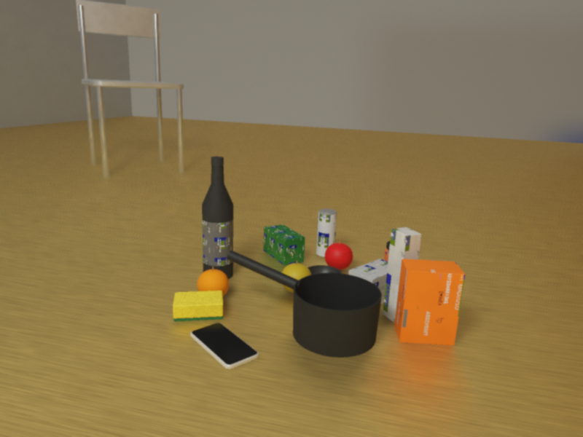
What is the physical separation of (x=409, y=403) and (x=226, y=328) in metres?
0.369

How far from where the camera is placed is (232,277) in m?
1.150

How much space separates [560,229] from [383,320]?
1088 mm

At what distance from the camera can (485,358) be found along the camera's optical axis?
2.772 feet

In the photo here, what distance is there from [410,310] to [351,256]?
352 millimetres

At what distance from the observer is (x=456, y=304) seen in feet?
2.819

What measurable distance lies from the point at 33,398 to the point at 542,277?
1.200 metres

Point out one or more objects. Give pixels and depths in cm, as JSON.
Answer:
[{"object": "phone", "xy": [224, 345], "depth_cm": 83.8}, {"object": "sponge", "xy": [197, 306], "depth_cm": 92.9}, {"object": "can", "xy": [326, 230], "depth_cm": 128.3}, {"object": "pot", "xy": [324, 323], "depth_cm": 81.4}]

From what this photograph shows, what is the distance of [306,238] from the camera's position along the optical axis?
1469mm

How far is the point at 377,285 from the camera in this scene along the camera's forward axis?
3.317ft

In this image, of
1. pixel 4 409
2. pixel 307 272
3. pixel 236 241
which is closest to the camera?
pixel 4 409

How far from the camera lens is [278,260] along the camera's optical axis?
1268mm

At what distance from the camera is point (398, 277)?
3.068 feet

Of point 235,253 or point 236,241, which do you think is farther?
point 236,241

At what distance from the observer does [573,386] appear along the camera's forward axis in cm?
77.5

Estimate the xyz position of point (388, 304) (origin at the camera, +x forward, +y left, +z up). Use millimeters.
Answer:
(972, -207, -182)

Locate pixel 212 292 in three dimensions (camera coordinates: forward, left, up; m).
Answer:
(0.986, 0.171, -0.160)

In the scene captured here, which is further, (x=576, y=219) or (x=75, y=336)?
(x=576, y=219)
